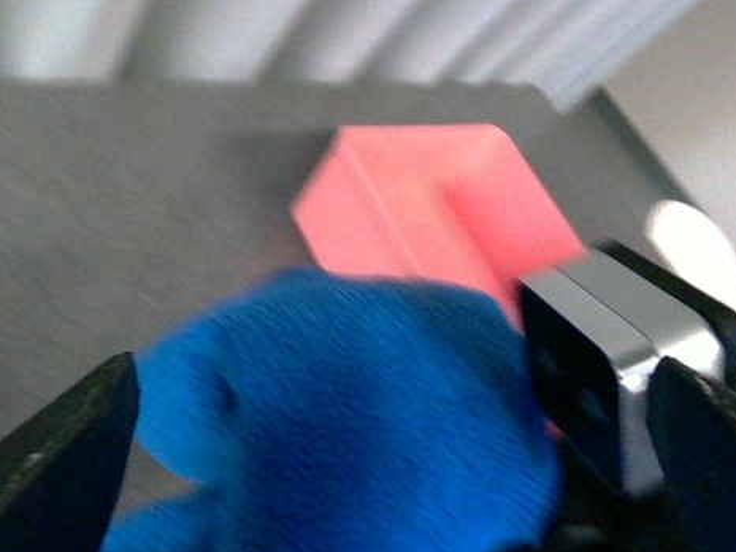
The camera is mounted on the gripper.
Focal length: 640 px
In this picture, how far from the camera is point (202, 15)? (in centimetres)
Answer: That's 52.9 centimetres.
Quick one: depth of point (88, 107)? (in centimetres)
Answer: Estimated at 50.9 centimetres.
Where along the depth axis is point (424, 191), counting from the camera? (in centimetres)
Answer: Around 70.6 centimetres.
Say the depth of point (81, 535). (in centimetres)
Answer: Point (81, 535) sits about 8.3 centimetres away.
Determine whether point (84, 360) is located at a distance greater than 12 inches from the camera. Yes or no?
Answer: Yes.
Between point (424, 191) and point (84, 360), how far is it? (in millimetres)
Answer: About 423 millimetres, straight-line.
